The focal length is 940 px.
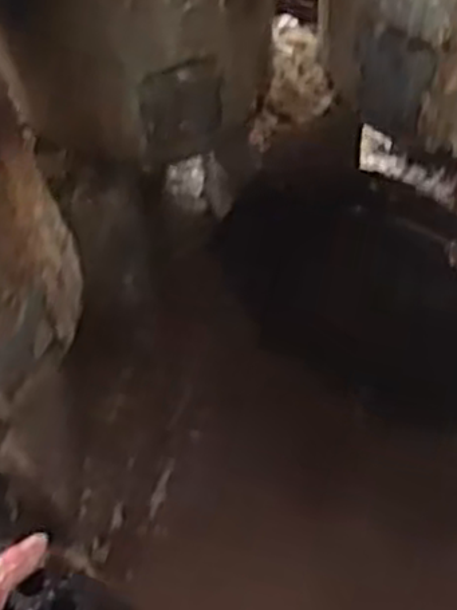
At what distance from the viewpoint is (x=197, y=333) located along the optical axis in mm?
1452

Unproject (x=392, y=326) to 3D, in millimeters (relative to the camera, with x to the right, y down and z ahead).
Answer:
(238, 31, 1351)

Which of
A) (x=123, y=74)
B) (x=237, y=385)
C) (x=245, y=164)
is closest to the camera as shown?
(x=123, y=74)

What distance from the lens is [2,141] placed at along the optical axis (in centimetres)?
85.9

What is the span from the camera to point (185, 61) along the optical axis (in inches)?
42.22

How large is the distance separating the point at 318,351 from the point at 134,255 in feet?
1.018

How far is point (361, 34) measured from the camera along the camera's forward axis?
110.7 cm

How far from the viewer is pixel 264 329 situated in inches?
54.09

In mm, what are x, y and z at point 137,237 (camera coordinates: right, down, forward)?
(-133, -102, 1425)

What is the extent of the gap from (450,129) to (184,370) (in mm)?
551

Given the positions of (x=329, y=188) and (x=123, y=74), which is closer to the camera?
(x=123, y=74)

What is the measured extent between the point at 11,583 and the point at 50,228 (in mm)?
591

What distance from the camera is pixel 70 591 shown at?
47.2cm

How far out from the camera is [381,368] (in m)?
1.368

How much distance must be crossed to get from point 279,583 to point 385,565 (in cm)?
15.1

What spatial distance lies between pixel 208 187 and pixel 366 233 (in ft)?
1.150

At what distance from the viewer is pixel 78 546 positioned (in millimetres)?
1401

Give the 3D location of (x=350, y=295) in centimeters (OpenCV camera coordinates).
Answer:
(17.7, -1.4, 135.0)

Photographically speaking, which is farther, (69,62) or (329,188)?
(329,188)

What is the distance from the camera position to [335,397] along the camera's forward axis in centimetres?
138.5

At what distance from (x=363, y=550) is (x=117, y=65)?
74.6 cm

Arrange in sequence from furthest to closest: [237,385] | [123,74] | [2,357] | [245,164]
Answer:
[237,385] → [245,164] → [123,74] → [2,357]

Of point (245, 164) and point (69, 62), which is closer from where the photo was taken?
point (69, 62)
